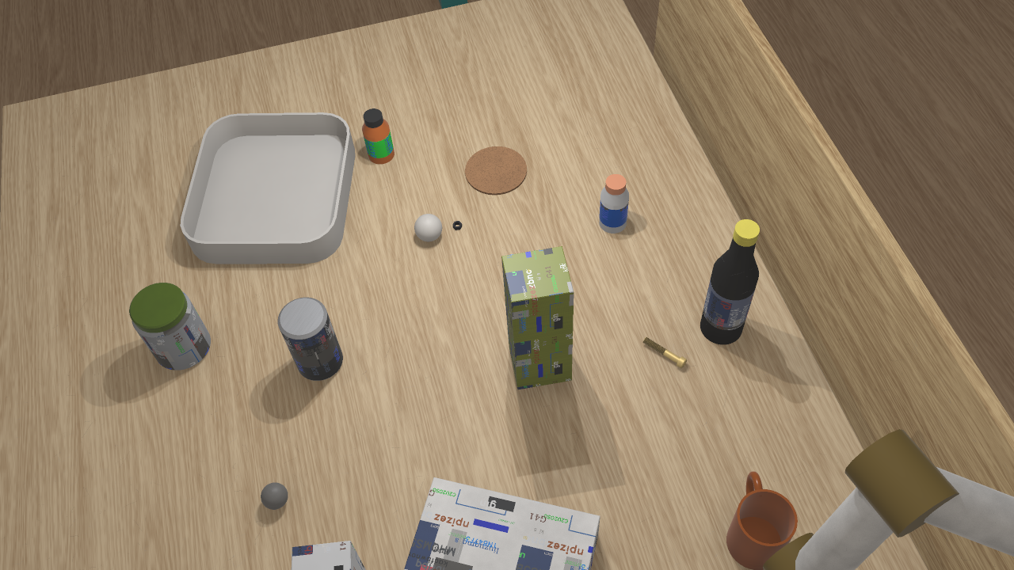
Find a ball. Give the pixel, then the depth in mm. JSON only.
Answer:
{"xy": [274, 495], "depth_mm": 1234}

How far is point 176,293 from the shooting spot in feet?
4.319

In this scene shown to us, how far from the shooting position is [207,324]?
142.5 cm

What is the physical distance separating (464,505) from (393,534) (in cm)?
11.7

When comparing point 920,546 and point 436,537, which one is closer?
point 436,537

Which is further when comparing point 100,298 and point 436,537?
point 100,298

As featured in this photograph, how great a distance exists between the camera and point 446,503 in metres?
1.184

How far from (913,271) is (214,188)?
106.6cm

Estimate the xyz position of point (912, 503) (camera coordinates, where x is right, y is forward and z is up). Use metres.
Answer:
(0.361, 0.861, -0.194)

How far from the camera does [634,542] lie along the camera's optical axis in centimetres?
121.3

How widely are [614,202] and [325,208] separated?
460mm

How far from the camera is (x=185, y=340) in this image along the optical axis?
4.371ft

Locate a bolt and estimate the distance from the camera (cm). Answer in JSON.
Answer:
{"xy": [666, 352], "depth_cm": 135.0}

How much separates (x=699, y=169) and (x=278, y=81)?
2.458 ft

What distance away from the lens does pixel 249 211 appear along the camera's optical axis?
60.53 inches

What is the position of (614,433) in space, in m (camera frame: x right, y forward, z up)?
(0.144, 1.298, -0.200)

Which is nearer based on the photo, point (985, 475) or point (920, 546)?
point (985, 475)

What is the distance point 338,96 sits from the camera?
1677 millimetres

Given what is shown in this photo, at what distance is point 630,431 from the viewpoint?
1298mm
